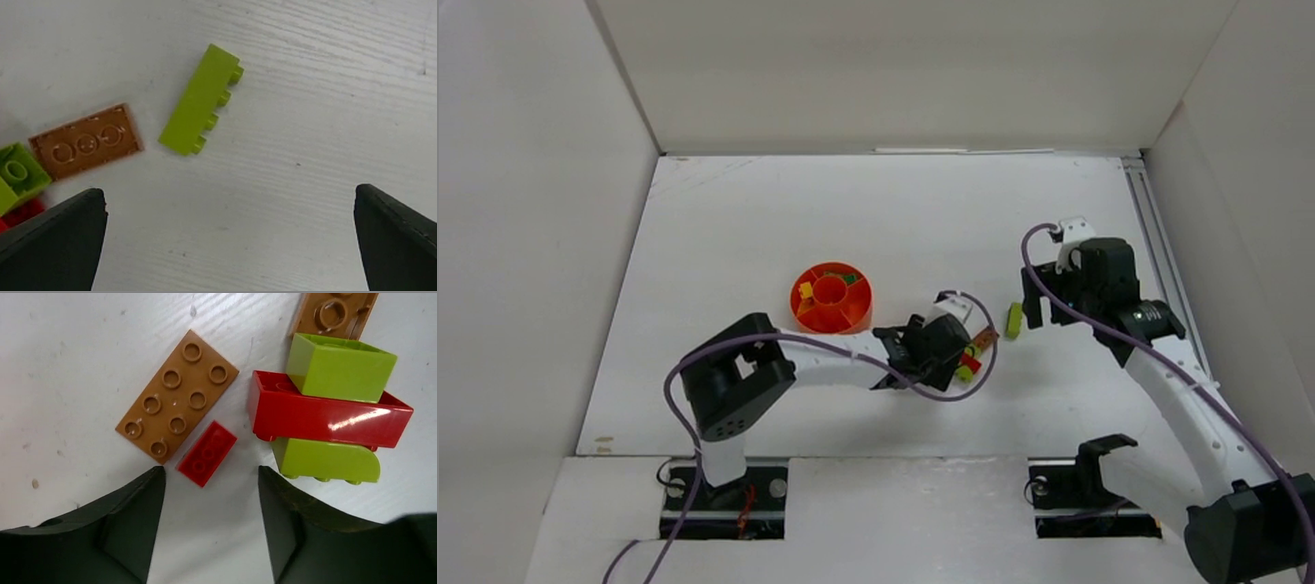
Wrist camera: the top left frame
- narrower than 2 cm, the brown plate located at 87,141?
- nope
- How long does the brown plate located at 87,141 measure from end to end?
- 6.4 cm
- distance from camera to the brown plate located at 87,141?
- 27.9 cm
